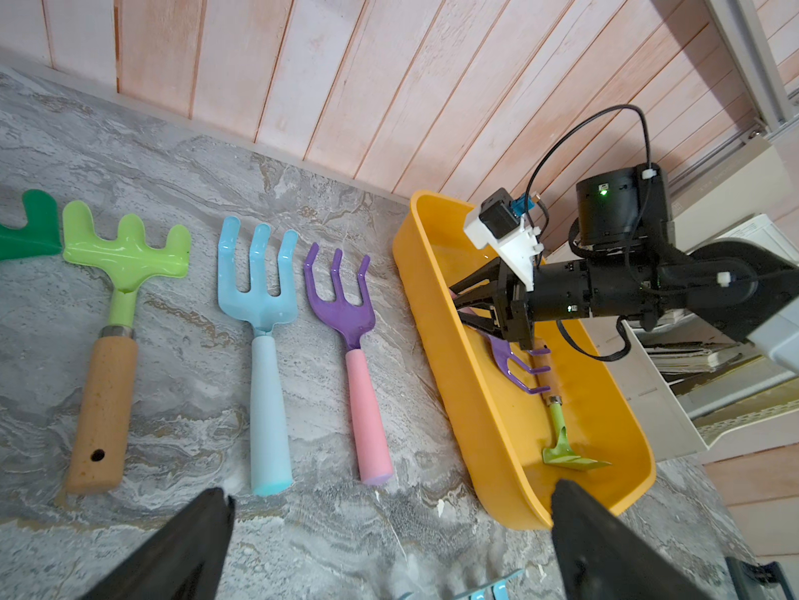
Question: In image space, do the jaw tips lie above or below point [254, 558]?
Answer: Above

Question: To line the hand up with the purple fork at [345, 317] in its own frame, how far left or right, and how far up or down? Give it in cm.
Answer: Left: 4.2 centimetres, down: 6.7 centimetres

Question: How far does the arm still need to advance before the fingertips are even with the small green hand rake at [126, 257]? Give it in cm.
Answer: 16.5 centimetres

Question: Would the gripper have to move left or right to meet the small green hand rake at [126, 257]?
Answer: Left

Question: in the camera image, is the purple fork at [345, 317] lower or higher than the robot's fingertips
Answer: Higher

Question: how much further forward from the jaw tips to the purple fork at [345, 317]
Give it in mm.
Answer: 221 millimetres

